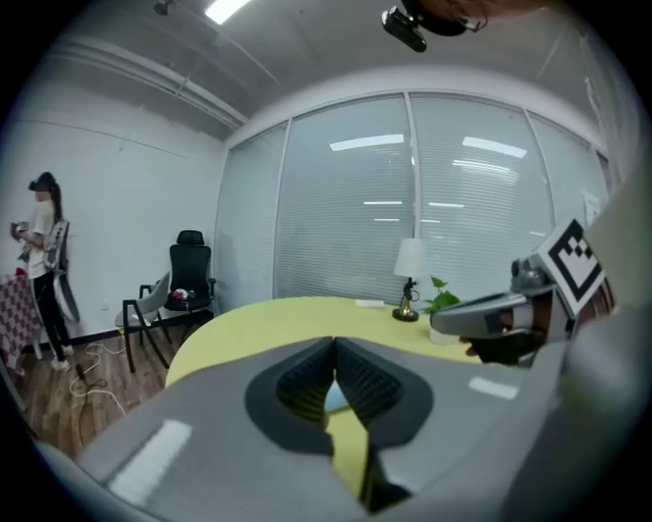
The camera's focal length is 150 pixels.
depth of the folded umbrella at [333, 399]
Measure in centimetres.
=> 21.7 centimetres
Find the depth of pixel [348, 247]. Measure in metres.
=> 1.024 metres
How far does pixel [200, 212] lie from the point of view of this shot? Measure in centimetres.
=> 161.6 centimetres
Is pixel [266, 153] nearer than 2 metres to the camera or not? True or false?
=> true
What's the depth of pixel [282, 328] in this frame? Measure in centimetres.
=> 51.5 centimetres
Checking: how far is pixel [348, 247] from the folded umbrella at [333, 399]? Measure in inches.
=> 34.7 inches
